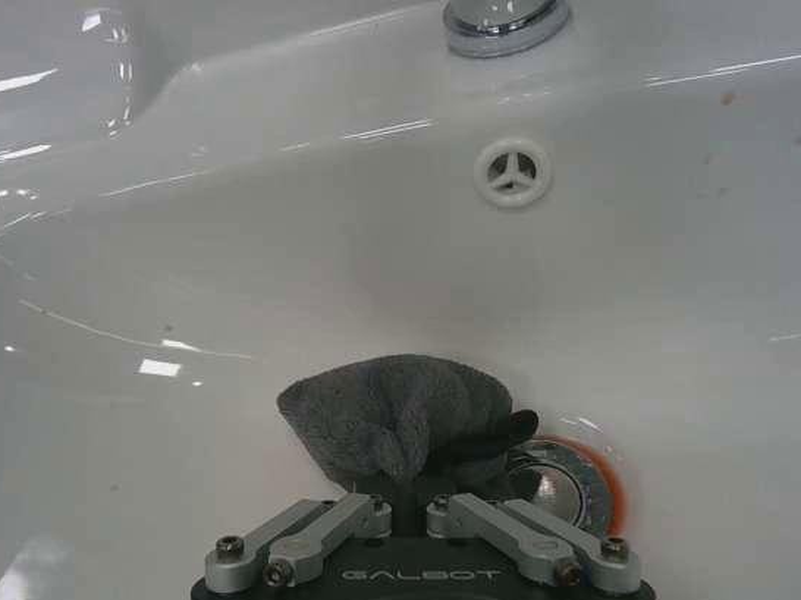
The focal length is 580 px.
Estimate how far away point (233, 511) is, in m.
0.264
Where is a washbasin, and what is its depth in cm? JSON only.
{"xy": [248, 213], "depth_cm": 24.6}
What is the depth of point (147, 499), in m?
0.268
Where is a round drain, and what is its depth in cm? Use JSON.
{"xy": [512, 169], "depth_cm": 21.2}
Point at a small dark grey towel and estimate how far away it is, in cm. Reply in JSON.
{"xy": [385, 414], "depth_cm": 21.6}
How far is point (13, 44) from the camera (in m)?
0.293
